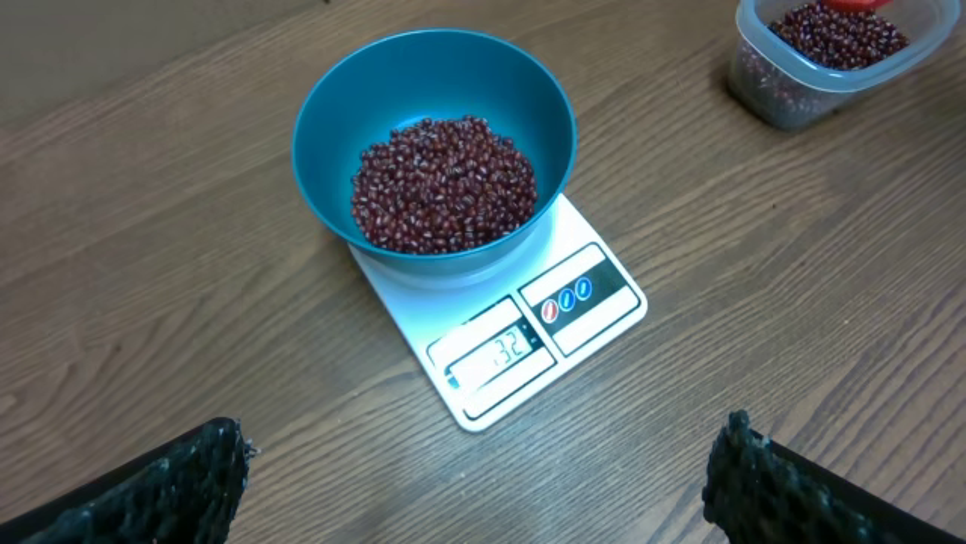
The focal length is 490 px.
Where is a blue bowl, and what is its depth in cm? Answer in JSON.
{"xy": [441, 73], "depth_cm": 34.5}
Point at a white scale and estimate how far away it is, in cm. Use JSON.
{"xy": [507, 324], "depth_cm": 32.7}
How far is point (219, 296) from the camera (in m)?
0.36
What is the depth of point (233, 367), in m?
0.34
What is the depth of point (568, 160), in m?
0.29
